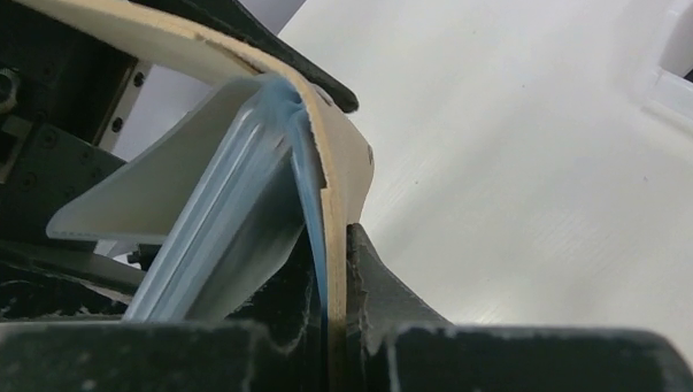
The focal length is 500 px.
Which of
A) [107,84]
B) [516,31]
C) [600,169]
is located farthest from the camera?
[516,31]

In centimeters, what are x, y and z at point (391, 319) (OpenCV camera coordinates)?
(0.7, 1.9, 7.9)

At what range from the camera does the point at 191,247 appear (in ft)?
0.320

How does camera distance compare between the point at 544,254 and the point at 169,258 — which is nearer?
the point at 169,258

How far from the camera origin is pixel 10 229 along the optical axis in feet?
0.492

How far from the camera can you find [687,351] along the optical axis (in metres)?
0.318

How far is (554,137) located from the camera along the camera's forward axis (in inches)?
15.82

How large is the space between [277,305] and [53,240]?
0.372 feet

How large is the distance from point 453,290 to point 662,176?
17.5 centimetres

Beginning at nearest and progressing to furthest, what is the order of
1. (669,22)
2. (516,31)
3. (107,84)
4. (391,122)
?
(107,84), (669,22), (516,31), (391,122)

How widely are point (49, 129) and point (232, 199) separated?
0.309ft

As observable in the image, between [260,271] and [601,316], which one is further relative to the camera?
[601,316]

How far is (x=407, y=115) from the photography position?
48.5 cm

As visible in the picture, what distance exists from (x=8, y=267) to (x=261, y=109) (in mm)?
83

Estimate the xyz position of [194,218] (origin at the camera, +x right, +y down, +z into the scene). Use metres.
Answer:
(-0.030, 0.004, 0.098)

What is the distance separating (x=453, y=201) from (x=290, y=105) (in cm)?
35.2

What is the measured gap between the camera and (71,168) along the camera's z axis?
0.165 metres

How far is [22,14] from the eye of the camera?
5.20 inches

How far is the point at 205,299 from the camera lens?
0.102 m

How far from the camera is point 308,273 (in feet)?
0.336

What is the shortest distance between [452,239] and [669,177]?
0.164 m

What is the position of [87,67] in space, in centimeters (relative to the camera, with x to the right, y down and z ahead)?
(-9.0, -4.5, 16.9)

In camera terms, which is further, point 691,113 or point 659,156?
point 659,156
